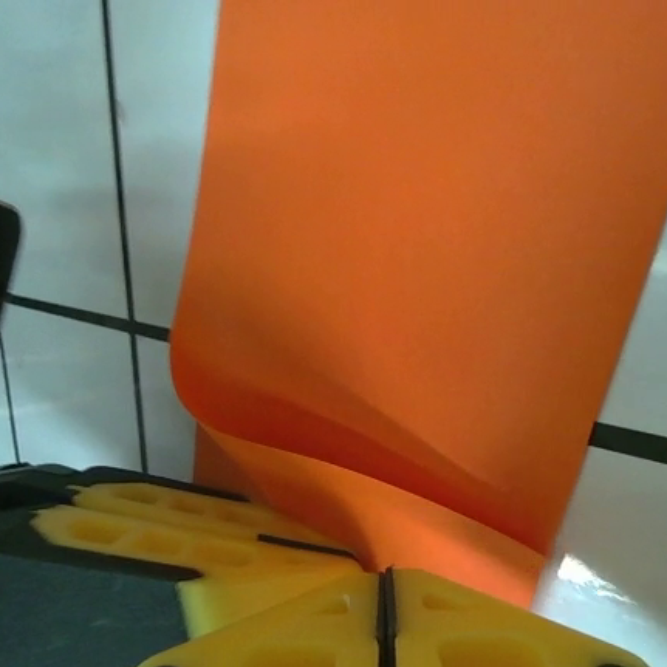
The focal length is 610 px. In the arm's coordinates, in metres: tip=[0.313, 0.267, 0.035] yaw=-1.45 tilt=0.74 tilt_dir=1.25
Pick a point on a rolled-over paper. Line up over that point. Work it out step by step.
Rolled-over paper: pixel (452, 232)
Where the gripper would land: (469, 549)
Error right in the image ≈ -0.002 m
Error up in the image ≈ 0.057 m
Image right, in the arm's axes = (cos(yaw), sin(yaw)) = (cos(-1.45), sin(-1.45)) = (0.121, -0.993)
Image up, in the arm's axes = (-sin(yaw), cos(yaw)) = (0.993, 0.121)
Move = error right × image right + error up × image up = -0.002 × (0.121, -0.993) + 0.057 × (0.993, 0.121) = (0.056, 0.009) m
New position = tip + move = (0.313, 0.267) + (0.056, 0.009) = (0.369, 0.276) m
Length of the move = √(0.056² + 0.009²) = 0.057 m
Lined up to begin with (within 0.02 m)? 0.057 ≥ 0.02, so no
